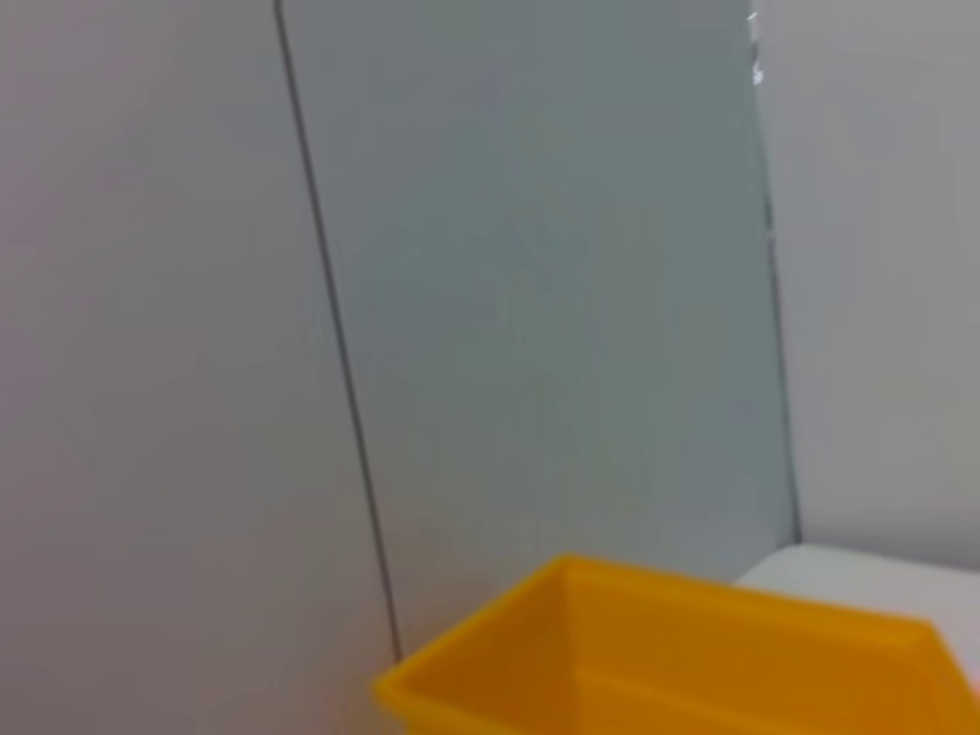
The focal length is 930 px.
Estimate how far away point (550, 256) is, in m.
0.54
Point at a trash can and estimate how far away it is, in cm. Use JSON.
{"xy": [689, 657], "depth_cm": 45.1}
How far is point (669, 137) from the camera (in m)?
0.62
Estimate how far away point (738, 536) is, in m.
0.70
